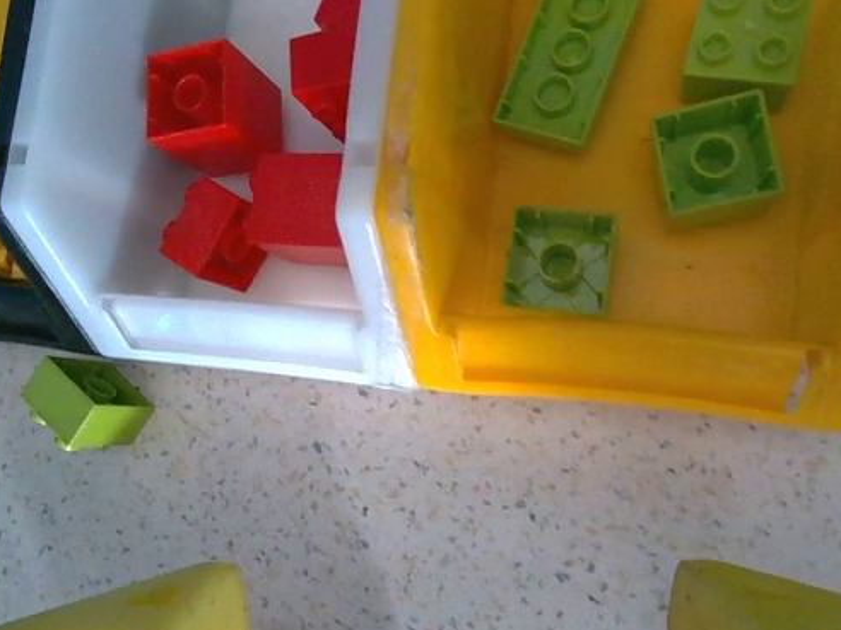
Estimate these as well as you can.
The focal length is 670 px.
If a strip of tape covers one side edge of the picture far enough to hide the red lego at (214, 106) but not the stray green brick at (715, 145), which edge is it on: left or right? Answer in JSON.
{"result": "left"}

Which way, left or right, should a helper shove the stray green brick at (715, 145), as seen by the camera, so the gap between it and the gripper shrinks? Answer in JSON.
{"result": "left"}

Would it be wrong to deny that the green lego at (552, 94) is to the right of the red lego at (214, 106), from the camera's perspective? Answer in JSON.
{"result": "yes"}

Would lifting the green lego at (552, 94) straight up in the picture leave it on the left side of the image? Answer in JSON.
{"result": "no"}

